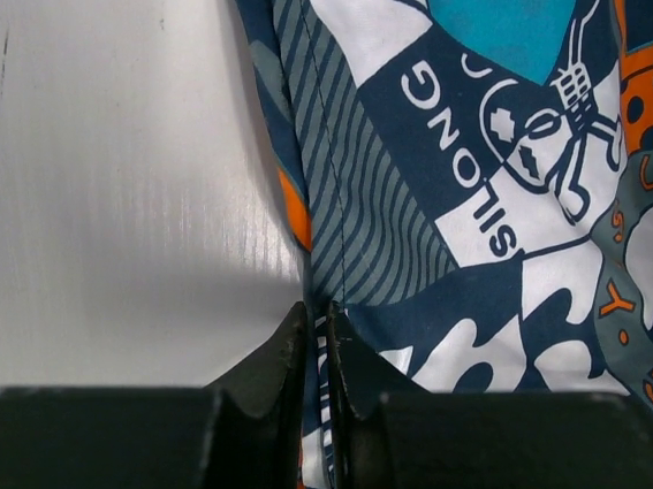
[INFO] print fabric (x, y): (318, 336)
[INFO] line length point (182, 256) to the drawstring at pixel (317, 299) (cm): not in frame
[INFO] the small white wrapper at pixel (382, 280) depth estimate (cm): can't see any small white wrapper
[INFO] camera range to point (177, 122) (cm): 12.4
